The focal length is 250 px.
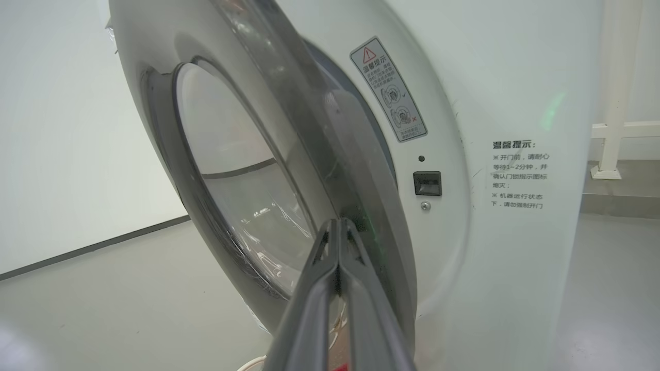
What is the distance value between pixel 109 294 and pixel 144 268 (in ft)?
0.524

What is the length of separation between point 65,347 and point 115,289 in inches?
11.11

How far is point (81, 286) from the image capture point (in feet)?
3.585

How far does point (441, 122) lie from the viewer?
0.182 metres

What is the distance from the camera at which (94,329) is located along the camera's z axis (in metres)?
0.853

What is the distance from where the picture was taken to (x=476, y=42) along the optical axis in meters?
0.144

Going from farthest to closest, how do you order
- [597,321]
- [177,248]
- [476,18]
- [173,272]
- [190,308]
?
[177,248], [173,272], [190,308], [597,321], [476,18]

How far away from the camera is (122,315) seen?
0.888 metres

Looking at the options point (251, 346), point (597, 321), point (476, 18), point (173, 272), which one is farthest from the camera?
point (173, 272)

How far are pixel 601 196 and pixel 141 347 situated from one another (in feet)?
4.797

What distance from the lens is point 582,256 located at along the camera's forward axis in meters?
0.647

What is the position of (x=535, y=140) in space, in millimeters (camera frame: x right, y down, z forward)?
(122, -25, 146)

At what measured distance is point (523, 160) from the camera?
0.498 ft

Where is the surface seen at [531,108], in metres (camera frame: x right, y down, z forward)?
(0.116, -0.043, 0.141)

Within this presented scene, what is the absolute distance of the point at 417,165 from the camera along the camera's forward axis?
0.679ft

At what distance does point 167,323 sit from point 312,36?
0.980 m

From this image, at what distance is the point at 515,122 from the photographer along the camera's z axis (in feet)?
0.485

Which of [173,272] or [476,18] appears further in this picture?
[173,272]

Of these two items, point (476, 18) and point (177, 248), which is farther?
point (177, 248)

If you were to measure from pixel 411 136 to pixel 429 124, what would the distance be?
17mm

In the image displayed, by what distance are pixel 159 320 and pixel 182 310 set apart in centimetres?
8.1

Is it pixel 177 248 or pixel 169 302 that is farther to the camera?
pixel 177 248

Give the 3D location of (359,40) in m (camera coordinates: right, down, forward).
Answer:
(0.024, -0.109, 0.191)
